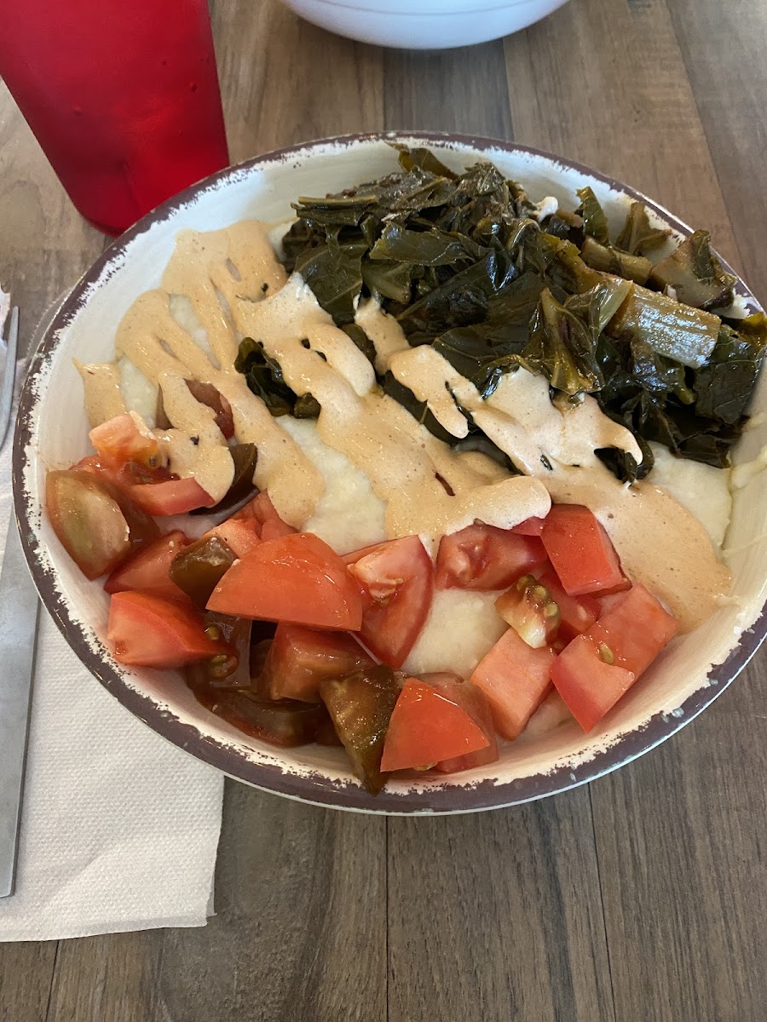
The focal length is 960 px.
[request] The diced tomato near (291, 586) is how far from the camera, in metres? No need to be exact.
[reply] Somewhere near 0.27 m.
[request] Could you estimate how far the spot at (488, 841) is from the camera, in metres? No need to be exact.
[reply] I'd say 0.29 m.
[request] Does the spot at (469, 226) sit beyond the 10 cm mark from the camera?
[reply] Yes
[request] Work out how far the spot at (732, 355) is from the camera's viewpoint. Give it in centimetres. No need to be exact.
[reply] Approximately 32 cm.
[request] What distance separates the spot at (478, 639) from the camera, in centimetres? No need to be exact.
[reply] That's 29 cm.
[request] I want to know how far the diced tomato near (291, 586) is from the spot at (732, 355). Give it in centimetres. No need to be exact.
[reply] About 16 cm.
